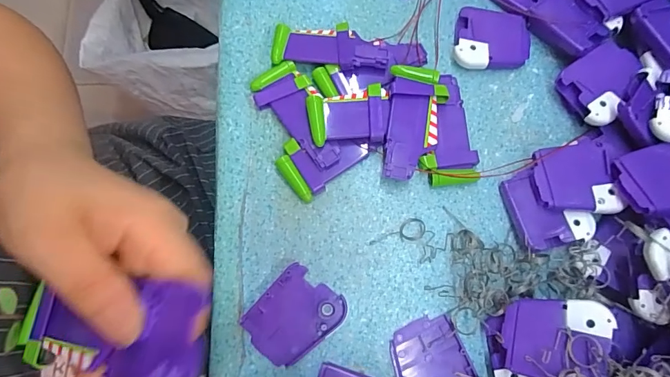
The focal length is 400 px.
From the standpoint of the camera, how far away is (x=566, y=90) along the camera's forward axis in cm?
29.6

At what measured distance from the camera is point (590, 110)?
28.4 cm

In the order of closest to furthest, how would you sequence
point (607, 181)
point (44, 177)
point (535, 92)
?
point (44, 177) → point (607, 181) → point (535, 92)

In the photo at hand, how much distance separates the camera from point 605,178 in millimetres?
268

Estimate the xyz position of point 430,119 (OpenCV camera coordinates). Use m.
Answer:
(0.073, -0.052, 0.298)

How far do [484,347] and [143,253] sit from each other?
0.735ft

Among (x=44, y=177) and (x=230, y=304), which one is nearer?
(x=44, y=177)

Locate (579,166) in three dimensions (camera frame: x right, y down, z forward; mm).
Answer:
(177, -16, 275)

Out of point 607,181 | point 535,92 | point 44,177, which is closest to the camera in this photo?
point 44,177

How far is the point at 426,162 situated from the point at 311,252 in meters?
0.107

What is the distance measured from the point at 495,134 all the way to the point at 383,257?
13.3cm

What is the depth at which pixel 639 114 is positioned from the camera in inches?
10.34

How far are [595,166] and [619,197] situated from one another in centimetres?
2.7

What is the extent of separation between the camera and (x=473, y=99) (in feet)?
1.044

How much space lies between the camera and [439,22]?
33.6cm

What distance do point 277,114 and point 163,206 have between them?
0.131 m

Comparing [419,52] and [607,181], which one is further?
[419,52]

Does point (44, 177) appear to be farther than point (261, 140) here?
No

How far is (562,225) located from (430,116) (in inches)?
4.87

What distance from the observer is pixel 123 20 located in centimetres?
79.5

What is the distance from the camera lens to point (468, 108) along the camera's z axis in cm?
31.7

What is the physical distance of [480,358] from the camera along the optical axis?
273mm

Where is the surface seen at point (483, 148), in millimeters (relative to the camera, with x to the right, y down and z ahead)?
(118, -32, 308)
